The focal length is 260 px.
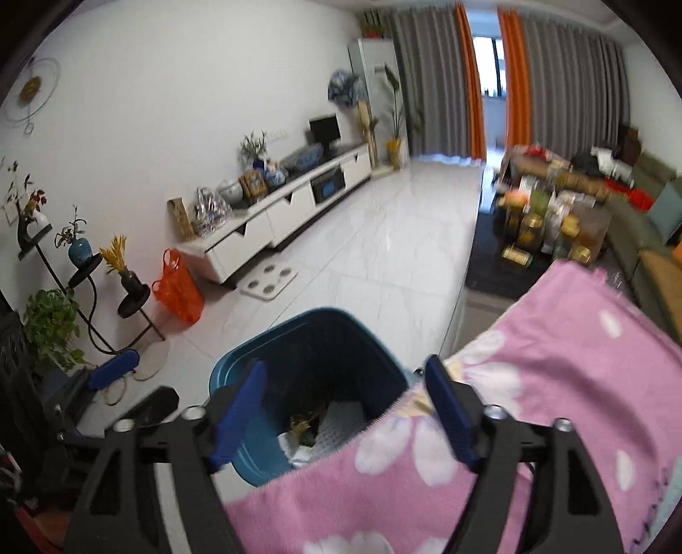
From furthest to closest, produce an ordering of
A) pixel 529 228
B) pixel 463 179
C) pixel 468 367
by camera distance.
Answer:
pixel 463 179 → pixel 529 228 → pixel 468 367

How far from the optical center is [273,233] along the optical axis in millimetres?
1583

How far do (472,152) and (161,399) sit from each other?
134.65 inches

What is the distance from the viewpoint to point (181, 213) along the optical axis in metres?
1.186

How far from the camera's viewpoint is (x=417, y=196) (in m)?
2.051

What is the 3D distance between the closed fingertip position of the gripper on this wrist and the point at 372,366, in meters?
0.169

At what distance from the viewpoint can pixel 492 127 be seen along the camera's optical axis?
2.299 meters

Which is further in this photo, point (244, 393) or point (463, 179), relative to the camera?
point (463, 179)

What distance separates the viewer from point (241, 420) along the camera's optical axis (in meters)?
0.082

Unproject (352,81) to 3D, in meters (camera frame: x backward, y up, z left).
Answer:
(-1.993, 2.185, -0.090)

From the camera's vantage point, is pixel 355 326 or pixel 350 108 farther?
pixel 350 108

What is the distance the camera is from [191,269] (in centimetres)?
140.0

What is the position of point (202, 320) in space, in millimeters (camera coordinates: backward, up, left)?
(-1322, -133, 794)

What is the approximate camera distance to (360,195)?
2229mm

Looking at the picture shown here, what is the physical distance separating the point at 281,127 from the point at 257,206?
2.896 ft

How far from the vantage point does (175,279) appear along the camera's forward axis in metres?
1.149

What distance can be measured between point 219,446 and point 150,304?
1.647 metres

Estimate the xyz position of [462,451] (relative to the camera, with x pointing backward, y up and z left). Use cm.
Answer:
(-6.6, -4.9, -3.8)

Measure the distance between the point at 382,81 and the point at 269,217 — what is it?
2.161 meters

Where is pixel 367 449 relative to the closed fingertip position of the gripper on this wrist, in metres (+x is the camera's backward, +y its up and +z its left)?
(-0.022, -0.064, -0.015)

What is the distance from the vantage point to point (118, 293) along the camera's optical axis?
103.4 cm

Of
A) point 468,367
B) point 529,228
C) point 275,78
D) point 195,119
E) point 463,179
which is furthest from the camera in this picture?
point 463,179

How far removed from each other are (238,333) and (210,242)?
510mm

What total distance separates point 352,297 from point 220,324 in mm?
712

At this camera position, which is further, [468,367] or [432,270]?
[432,270]

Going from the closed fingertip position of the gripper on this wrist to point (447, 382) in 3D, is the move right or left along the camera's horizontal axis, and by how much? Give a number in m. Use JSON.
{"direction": "right", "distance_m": 0.038}

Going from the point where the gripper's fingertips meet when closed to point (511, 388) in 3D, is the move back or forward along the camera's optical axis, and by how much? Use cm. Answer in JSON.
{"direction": "forward", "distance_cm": 2.7}
